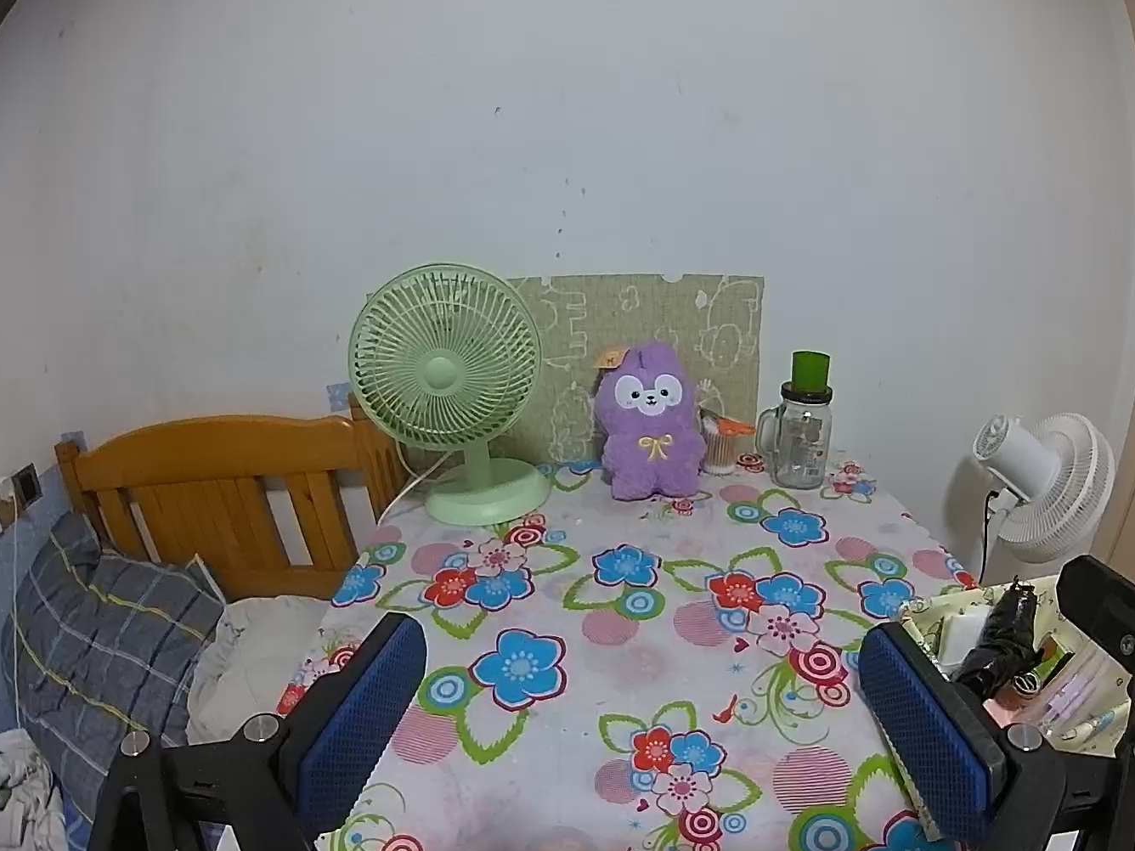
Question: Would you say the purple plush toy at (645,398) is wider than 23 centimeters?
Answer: No.

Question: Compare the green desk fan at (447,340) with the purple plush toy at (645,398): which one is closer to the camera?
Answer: The green desk fan.

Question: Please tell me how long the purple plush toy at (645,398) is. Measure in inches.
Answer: ~8.4 inches.

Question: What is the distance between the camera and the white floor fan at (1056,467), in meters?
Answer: ~0.707 meters.

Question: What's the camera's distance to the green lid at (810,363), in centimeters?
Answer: ~66.3 centimeters.

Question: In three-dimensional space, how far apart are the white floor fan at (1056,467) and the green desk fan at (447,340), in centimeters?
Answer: ~96.5 centimeters.

